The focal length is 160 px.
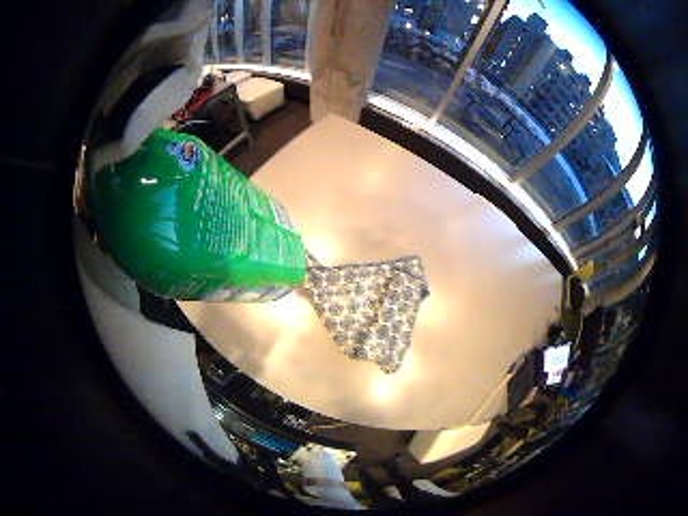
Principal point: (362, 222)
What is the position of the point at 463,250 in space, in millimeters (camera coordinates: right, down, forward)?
(345, 123, 512)

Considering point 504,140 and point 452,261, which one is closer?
point 452,261

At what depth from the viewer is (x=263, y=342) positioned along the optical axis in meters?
0.28

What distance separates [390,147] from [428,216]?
32.5 cm

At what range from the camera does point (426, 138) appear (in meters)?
1.37

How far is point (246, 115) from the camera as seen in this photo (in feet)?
4.23

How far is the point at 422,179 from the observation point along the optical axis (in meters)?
0.60

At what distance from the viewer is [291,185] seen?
1.556 feet

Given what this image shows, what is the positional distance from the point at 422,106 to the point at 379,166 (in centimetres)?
159.2

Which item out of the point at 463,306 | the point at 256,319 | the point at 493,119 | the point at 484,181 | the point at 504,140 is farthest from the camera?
the point at 504,140

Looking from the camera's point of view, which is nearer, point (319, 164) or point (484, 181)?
point (319, 164)

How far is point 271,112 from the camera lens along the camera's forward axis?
1510 mm

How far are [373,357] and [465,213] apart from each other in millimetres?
585

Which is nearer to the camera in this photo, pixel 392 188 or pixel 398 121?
pixel 392 188

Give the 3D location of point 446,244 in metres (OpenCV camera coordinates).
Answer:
(0.271, 0.095, 0.507)

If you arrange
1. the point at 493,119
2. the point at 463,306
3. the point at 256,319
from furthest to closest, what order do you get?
the point at 493,119
the point at 463,306
the point at 256,319

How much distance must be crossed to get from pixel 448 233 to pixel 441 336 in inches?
13.23

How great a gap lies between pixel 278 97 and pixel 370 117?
104.0 cm

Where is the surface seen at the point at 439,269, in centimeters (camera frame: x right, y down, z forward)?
(23.0, 16.8, 46.2)

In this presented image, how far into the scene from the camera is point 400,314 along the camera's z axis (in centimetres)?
34.6

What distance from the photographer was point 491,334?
0.39 m

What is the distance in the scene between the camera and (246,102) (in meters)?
1.12

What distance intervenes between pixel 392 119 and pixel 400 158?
40.64 inches
